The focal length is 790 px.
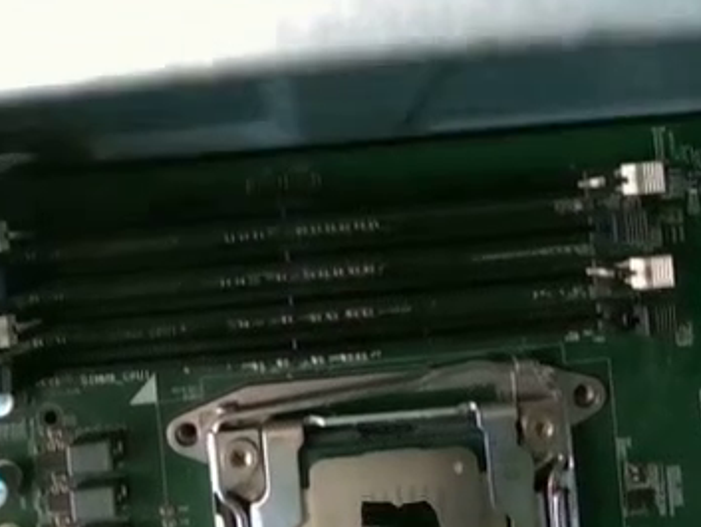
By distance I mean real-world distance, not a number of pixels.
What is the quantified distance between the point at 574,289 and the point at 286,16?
0.16 m

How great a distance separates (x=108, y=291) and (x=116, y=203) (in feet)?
0.07

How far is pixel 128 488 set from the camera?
0.19 meters

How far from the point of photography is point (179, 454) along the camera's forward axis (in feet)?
0.62

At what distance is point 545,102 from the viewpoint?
0.16 m

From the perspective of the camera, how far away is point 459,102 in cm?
14.2

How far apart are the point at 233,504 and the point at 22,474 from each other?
51mm

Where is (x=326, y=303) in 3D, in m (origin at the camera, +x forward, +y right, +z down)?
(0.185, -0.006, 0.009)

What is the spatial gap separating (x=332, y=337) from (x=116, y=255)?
5.4 centimetres

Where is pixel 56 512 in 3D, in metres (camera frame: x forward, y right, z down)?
(0.188, -0.069, 0.058)

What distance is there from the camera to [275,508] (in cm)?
18.2

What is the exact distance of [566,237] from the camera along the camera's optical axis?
184 mm

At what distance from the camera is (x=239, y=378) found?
0.613 feet

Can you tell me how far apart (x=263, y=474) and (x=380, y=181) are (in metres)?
0.07

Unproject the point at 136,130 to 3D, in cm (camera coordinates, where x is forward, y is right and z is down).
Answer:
(16.8, -4.6, -2.9)

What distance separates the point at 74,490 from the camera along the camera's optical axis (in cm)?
18.1

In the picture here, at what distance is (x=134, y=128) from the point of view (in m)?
0.17
